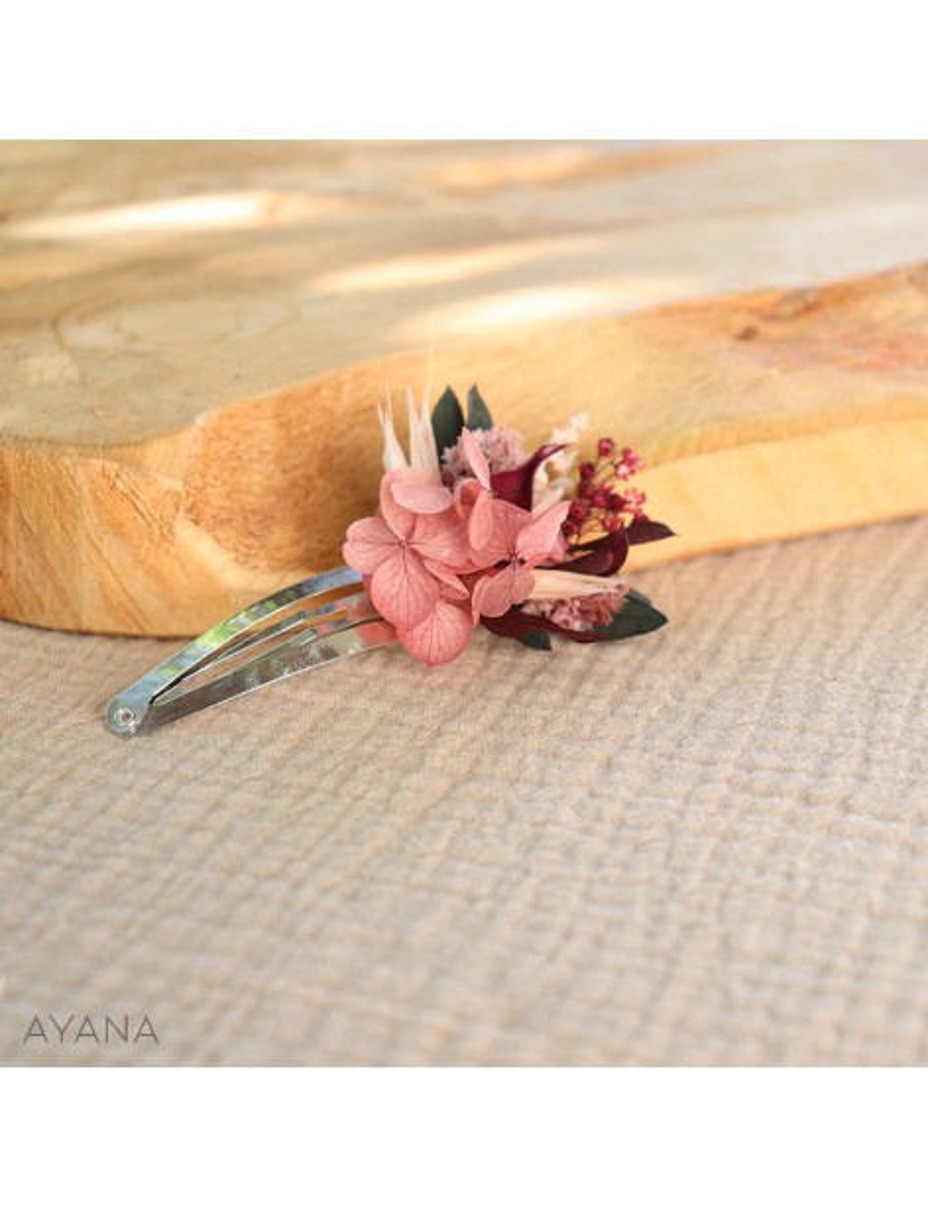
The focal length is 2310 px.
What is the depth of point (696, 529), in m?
0.415
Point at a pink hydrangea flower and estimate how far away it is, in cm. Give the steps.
Position in the image: (407, 547)
Edge pixels: (398, 630), (417, 470)
Size in pixels = sqrt((417 - 398)^2 + (630 - 470)^2) = 161 px
True size: about 2.5 cm
Distance from the camera = focal length * true size / size in pixels = 2310 * 2.5 / 161 = 35.9 cm
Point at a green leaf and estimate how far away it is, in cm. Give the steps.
Position in the image: (634, 620)
Edge pixels: (600, 633), (655, 608)
Size in pixels = sqrt((655 - 600)^2 + (633 - 608)^2) = 60 px
True size: about 1.0 cm
Distance from the camera = focal length * true size / size in pixels = 2310 * 1.0 / 60 = 38.5 cm
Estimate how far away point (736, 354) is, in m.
0.429
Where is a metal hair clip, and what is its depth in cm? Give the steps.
Position in the image: (254, 651)
Edge pixels: (107, 720), (368, 598)
Size in pixels = sqrt((368 - 107)^2 + (720 - 598)^2) = 288 px
True size: about 4.7 cm
Distance from the camera = focal length * true size / size in pixels = 2310 * 4.7 / 288 = 37.7 cm
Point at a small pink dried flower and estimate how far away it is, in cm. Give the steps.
Position in the image: (580, 610)
Edge pixels: (523, 612), (624, 602)
Size in pixels = sqrt((624 - 523)^2 + (612 - 602)^2) = 101 px
True size: about 1.7 cm
Distance from the camera = focal length * true size / size in pixels = 2310 * 1.7 / 101 = 38.9 cm
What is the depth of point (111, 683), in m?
0.377
